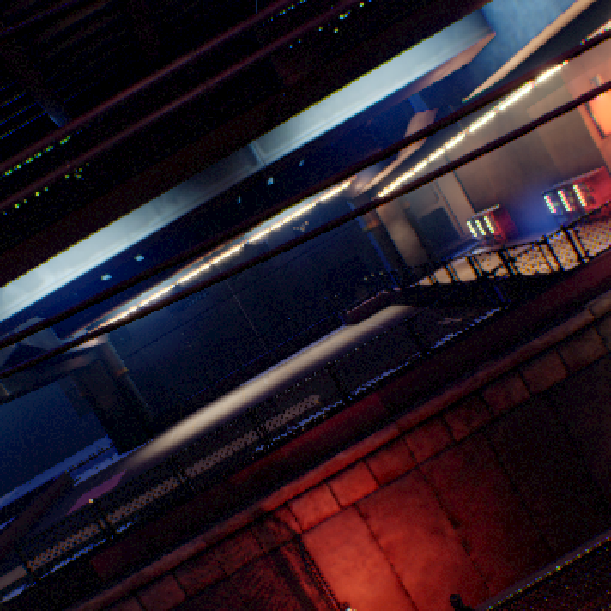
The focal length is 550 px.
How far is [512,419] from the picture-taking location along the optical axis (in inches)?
611

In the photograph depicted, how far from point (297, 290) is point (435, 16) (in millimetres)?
37430

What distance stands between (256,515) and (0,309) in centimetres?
885

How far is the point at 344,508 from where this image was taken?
48.8 ft

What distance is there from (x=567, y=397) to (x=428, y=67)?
9.74 metres

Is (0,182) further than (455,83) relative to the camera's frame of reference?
No

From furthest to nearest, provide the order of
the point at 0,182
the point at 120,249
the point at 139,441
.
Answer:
the point at 139,441
the point at 120,249
the point at 0,182

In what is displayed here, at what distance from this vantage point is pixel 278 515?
14.6 metres

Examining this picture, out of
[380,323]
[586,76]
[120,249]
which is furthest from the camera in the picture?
[380,323]

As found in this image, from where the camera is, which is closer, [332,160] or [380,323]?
[332,160]

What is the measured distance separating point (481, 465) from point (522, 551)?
108 inches

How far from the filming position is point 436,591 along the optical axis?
1524 centimetres

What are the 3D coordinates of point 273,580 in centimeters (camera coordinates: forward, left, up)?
(1462, 92, -761)

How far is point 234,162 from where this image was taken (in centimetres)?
1497

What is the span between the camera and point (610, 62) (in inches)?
974

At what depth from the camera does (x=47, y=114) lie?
9114 millimetres

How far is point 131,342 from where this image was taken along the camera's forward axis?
45.7 meters

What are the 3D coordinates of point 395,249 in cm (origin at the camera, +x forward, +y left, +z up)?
(3752, -576, 355)

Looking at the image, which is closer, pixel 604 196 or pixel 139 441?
pixel 604 196

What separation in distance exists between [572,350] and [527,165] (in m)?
16.3

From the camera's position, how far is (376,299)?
112ft

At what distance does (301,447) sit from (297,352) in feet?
69.9

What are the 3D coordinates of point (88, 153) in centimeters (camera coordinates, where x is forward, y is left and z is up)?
(889, 360, 247)
